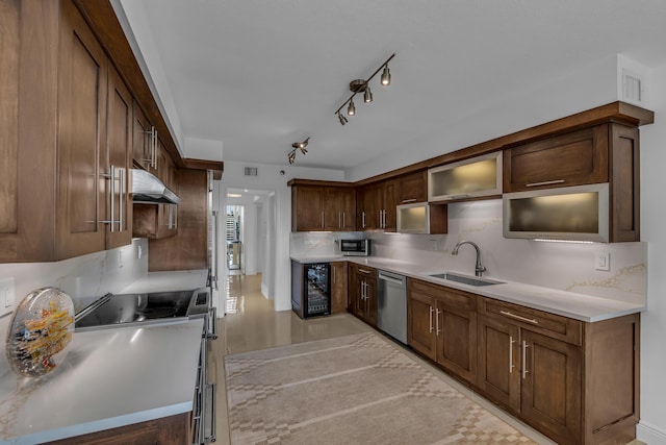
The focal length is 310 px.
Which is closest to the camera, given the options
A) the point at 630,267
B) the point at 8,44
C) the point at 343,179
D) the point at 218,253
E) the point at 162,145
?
the point at 8,44

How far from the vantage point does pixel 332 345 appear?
12.3 ft

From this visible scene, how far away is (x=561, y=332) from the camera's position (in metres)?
2.02

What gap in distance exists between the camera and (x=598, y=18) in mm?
1609

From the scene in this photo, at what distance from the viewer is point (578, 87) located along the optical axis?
2174 millimetres

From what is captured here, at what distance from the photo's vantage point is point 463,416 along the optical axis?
2385 millimetres

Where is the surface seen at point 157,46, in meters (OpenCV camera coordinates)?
(-1.05, -1.06, 1.85)

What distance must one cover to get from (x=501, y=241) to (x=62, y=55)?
342cm

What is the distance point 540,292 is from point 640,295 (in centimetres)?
59

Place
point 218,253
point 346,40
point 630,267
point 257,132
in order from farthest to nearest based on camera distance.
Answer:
point 218,253
point 257,132
point 630,267
point 346,40

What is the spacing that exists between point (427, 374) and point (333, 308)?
85.8 inches

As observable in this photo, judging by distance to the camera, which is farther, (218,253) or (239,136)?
(218,253)

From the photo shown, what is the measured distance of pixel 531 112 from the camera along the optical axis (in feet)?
8.15

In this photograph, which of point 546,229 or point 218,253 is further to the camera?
point 218,253

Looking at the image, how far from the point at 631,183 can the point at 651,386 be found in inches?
53.8

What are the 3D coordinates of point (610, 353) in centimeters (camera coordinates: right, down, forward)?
(182, 86, 201)

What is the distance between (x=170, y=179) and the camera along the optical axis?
322cm

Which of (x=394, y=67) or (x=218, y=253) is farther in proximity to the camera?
(x=218, y=253)

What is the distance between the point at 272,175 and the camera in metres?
5.23

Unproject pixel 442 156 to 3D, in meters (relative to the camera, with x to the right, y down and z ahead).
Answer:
(1.19, -0.71, 3.33)

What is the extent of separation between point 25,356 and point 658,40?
3433mm

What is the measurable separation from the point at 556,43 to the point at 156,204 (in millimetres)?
2913

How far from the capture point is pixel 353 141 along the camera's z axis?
12.9 ft
